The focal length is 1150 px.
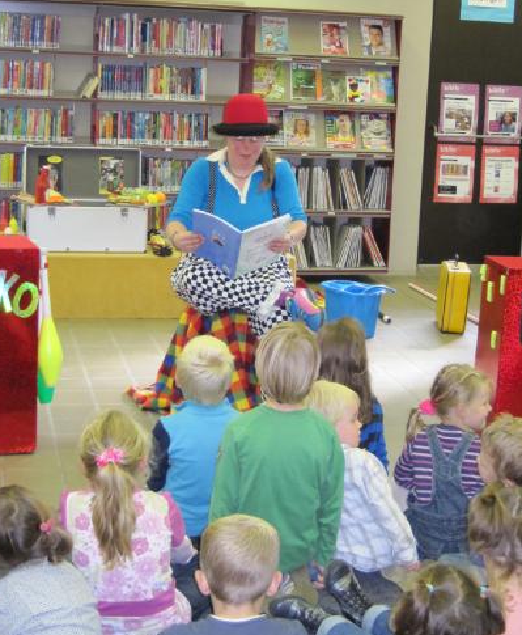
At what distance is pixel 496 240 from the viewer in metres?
9.70

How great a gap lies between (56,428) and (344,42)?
4.68m

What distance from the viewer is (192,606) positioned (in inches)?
132

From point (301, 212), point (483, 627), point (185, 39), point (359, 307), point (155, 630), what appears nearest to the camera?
point (483, 627)

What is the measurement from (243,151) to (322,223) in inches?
168

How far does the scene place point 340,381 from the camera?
368 centimetres

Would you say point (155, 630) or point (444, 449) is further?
point (444, 449)

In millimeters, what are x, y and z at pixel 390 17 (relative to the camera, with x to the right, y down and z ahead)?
(975, -2256, 8703)

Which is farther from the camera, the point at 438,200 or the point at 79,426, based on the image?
the point at 438,200

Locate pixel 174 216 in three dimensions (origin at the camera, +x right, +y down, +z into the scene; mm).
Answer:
(-361, -422, 4838)

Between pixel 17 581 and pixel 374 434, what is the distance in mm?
1667

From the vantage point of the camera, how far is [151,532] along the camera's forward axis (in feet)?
9.38

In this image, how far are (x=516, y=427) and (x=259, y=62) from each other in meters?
5.83

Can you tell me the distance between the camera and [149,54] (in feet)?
27.1

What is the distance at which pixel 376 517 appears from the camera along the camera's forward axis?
3.41 metres

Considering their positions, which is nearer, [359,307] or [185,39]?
[359,307]

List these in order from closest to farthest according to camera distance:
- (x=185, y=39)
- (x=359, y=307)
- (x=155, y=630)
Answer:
1. (x=155, y=630)
2. (x=359, y=307)
3. (x=185, y=39)

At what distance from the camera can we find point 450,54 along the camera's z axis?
929 centimetres

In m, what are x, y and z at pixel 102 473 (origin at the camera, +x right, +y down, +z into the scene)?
(-0.38, 0.38, 2.80)

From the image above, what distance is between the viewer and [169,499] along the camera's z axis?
295cm

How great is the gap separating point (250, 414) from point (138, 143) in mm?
5597

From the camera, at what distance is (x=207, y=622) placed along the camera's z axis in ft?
7.58

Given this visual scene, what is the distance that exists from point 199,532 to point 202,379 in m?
0.49
